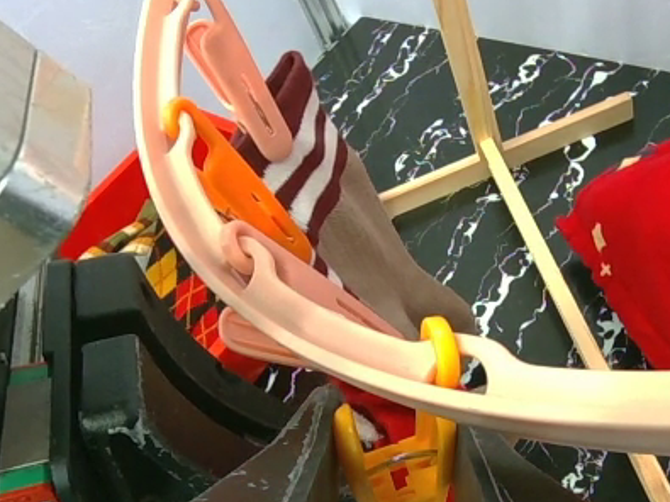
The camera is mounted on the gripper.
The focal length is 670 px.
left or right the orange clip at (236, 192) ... Left
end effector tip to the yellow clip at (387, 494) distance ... 1.8 centimeters
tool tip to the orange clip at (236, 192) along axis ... 6.3 centimeters
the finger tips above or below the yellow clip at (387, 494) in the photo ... Above
